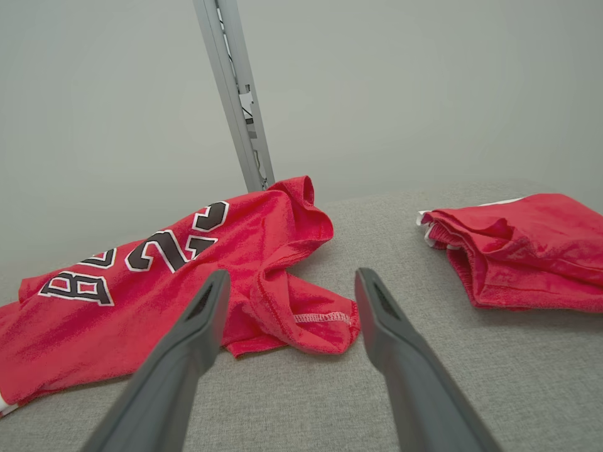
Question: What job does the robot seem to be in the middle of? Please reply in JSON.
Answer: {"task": "handling or folding clothes"}

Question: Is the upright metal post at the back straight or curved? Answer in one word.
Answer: Straight

Question: Is the spot at 215,50 more remote from the camera than the spot at 31,273? True or false?
Answer: True

Question: Tell me the distance from the viewpoint to the spot at 338,168. Measure in m. Roughly is fine. Just the number.
Answer: 0.72

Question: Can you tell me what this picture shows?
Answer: Two gripper fingers point toward a grey surface where a crumpled red garment with black and white lettering lies on the left and a folded red piece of clothing sits on the right, with a metal post behind.

Question: What's the distance from my viewpoint to the spot at 136,104, in m? Roughly is fine. Just the number.
Answer: 0.62

Question: The grey post near 238,94 — depth, in m? Roughly is fine. Just the number.
Answer: 0.64

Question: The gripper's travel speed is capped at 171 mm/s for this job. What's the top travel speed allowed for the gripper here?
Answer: The gripper may travel at up to 171 mm/s.

